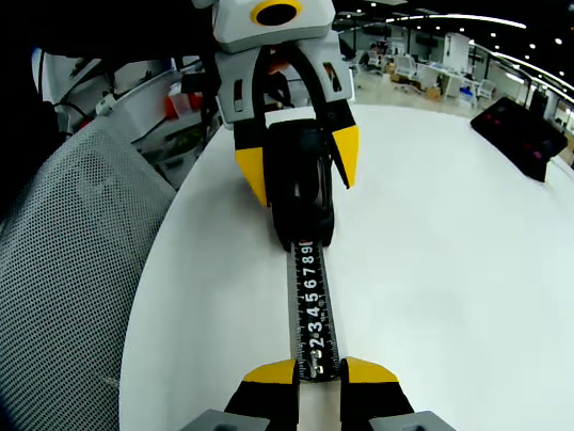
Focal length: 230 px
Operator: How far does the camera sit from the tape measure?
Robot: Roughly 11.7 cm.
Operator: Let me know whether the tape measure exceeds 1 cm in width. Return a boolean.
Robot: True
